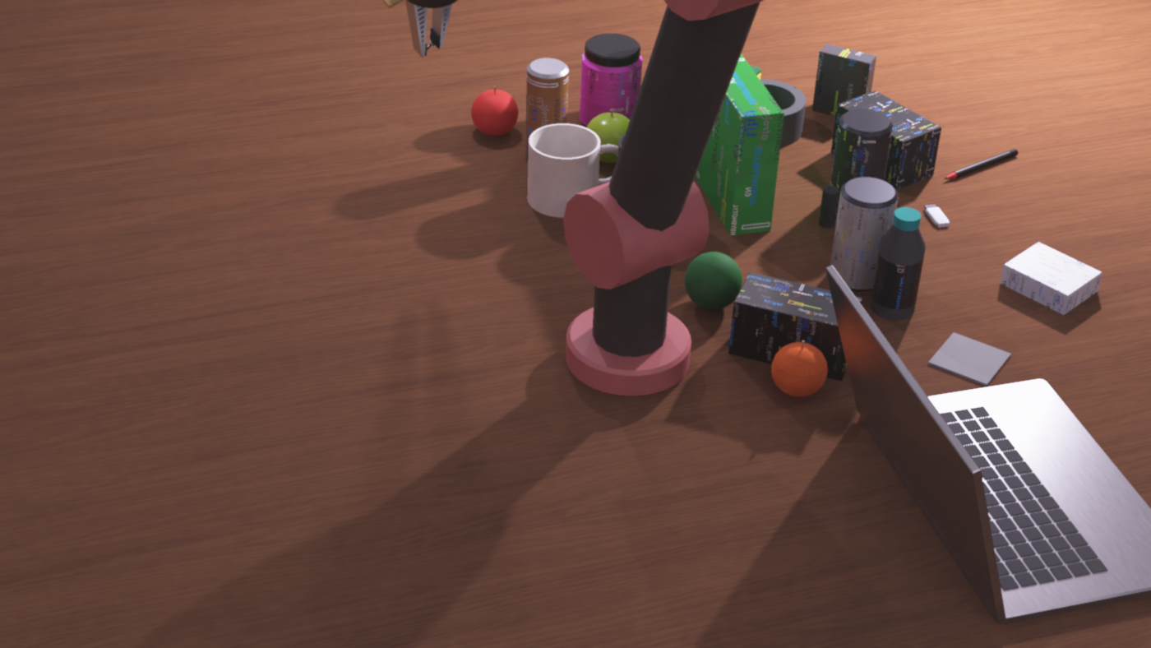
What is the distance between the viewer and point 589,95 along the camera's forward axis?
2.40 meters

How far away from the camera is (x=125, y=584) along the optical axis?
1.69 m

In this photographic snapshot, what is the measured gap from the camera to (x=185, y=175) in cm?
229.8

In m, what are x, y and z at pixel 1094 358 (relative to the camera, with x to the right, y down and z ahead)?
(0.587, 0.039, 2.043)

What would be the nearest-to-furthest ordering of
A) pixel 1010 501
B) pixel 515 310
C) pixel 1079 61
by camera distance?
pixel 1010 501, pixel 515 310, pixel 1079 61

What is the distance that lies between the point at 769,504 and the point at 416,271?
55.5cm

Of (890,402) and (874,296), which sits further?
(874,296)

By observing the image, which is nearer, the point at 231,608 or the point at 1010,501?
the point at 231,608

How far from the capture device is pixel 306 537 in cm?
175.5

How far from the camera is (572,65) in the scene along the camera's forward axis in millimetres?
2583

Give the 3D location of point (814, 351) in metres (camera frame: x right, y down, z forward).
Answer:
(0.257, 0.030, 1.944)

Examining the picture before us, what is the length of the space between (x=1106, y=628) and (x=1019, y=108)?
1027 mm

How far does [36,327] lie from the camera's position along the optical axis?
6.628 feet

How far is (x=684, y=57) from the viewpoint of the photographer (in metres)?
1.68

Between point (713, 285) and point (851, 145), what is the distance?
0.991ft

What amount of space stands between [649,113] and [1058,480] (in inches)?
22.27

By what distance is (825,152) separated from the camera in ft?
7.89
